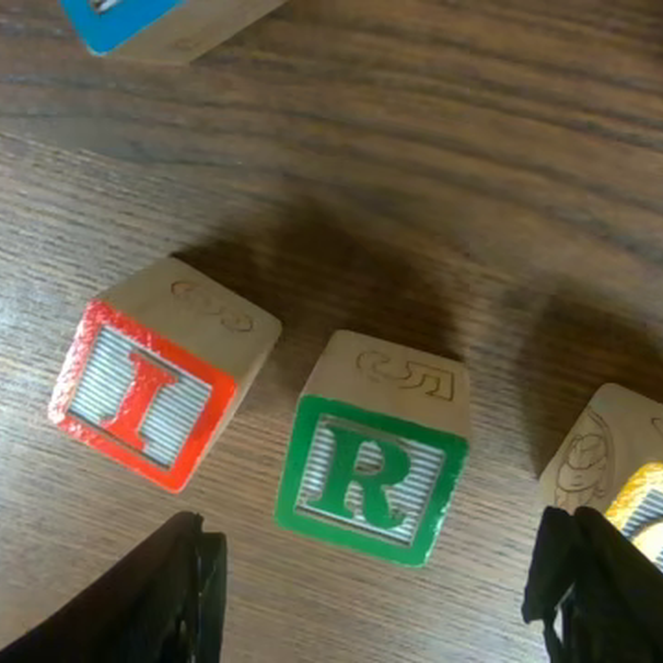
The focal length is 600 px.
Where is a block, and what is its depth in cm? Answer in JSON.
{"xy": [174, 339], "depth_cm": 10.4}
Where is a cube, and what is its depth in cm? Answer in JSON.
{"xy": [649, 466], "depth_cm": 9.7}
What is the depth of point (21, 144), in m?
0.13
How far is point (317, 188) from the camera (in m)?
0.12
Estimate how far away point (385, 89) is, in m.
0.11
